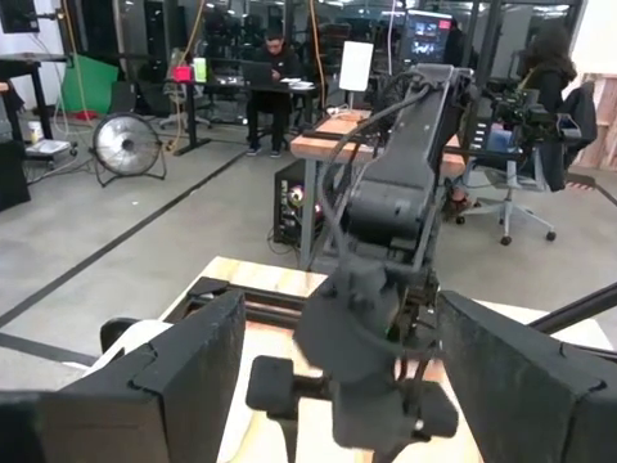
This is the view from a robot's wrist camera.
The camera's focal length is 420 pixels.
* **sensor-to-point at (131, 172) distance (m):** 3.7
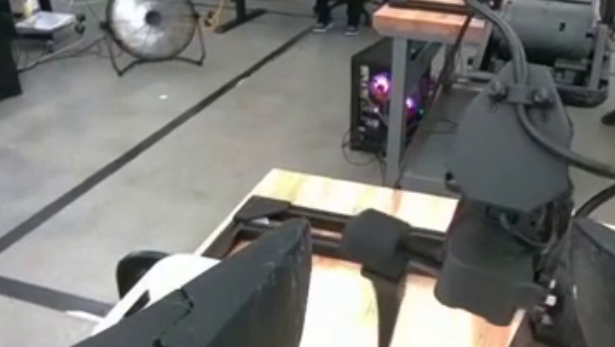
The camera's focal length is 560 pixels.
* **sensor-to-point at (187, 77) distance (m):** 3.8
